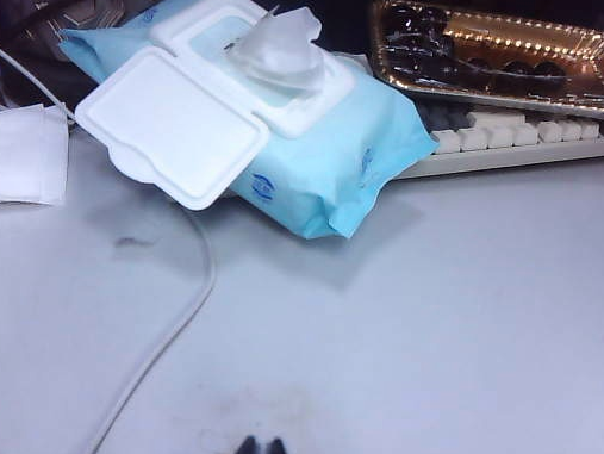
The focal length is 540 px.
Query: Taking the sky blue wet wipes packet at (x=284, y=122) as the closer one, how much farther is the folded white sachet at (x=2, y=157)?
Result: 5.5cm
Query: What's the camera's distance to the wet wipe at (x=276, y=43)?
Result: 34.6cm
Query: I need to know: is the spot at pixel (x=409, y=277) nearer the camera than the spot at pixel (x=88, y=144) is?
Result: Yep
